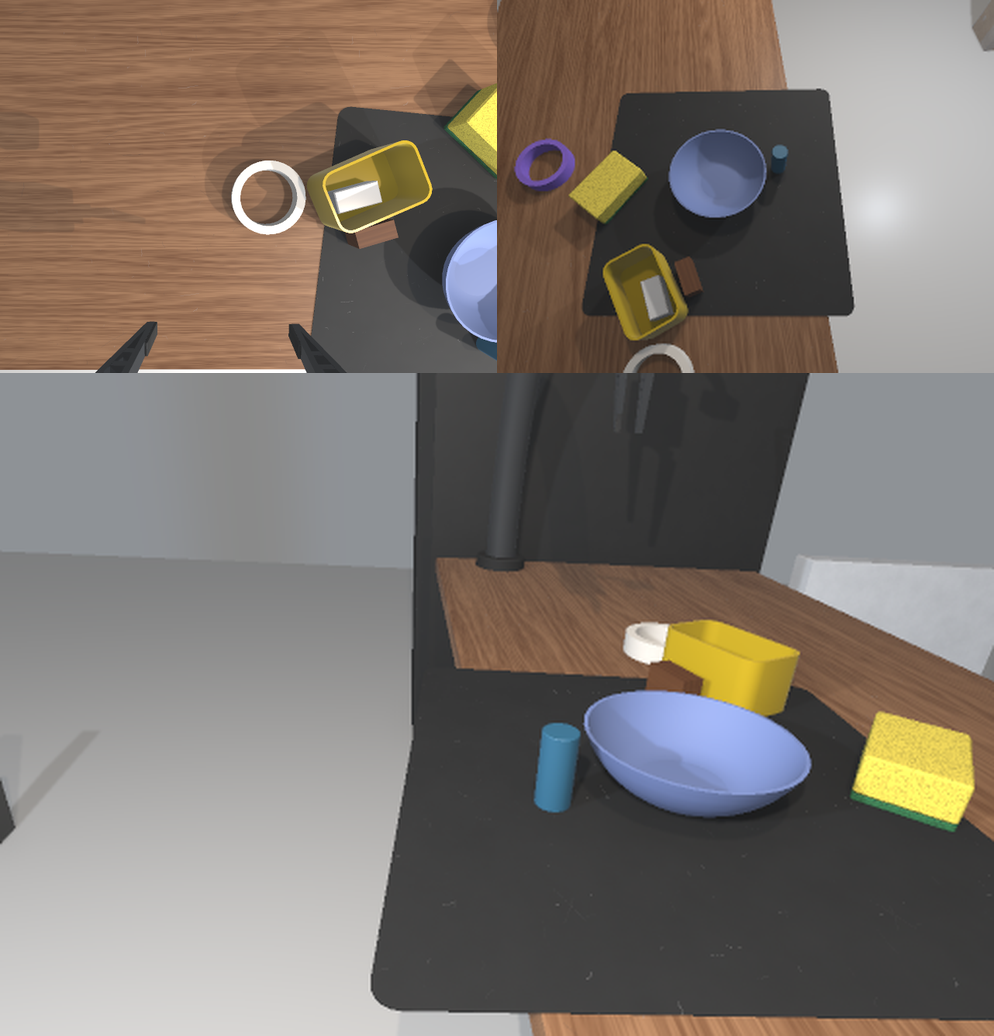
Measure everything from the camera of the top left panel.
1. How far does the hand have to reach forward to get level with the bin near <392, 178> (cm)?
24.8 cm
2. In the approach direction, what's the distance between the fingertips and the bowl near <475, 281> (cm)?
24.4 cm
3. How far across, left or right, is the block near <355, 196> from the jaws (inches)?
Right 6.7 in
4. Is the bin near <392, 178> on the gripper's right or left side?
Right
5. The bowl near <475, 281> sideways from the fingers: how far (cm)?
Right 36.1 cm
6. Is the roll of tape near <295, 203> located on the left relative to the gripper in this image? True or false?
False
